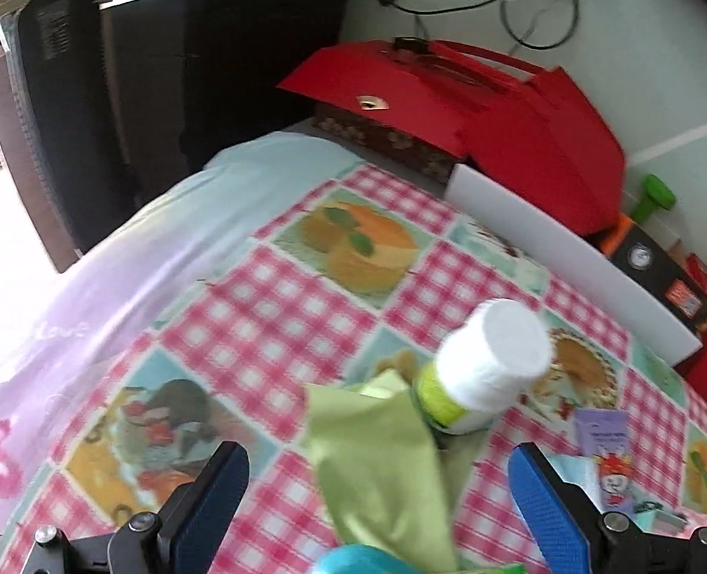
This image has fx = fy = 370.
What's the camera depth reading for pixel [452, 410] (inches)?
about 8.2 inches
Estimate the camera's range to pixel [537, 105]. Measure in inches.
about 14.7 inches
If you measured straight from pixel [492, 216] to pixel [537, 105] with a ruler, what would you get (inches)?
about 6.3 inches
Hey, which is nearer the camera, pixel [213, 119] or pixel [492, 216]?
pixel [492, 216]
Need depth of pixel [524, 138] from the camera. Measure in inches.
about 14.3 inches
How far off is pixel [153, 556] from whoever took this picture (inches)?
about 2.0 inches
